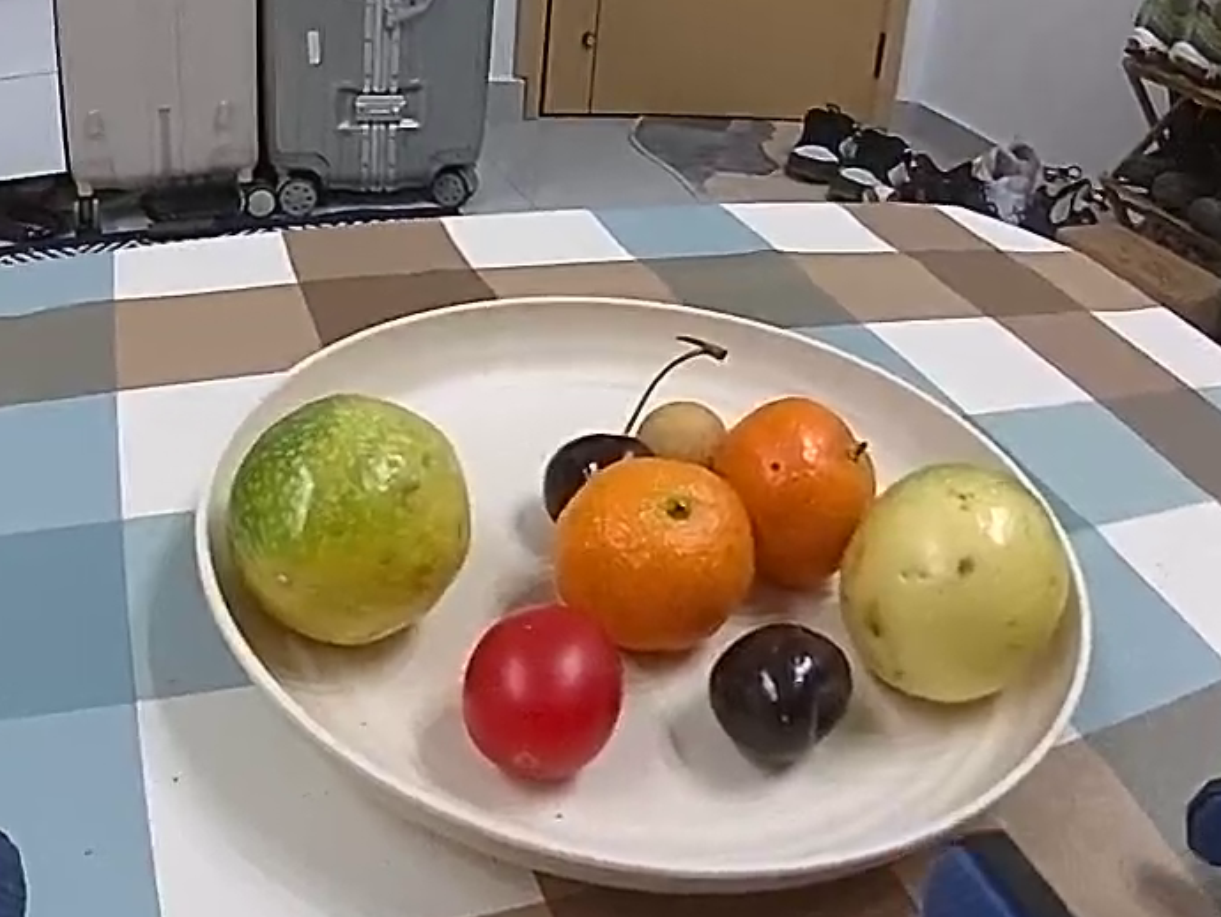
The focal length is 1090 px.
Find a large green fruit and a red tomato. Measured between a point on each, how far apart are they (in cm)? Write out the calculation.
Large green fruit: at (347, 512), depth ≈ 19.6 cm
Red tomato: at (545, 671), depth ≈ 18.8 cm
Gap across the image ≈ 4.5 cm
Depth gap = 19.6 − 18.8 = 0.8 cm
Straight-line distance = √(gap across the image² + depth gap²) = √(4.5² + 0.8²) = 4.6 cm
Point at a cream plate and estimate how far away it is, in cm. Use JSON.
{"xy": [673, 808], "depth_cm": 19.6}
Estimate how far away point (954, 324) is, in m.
0.389
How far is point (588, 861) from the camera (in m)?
0.157
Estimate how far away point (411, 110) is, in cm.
159.0
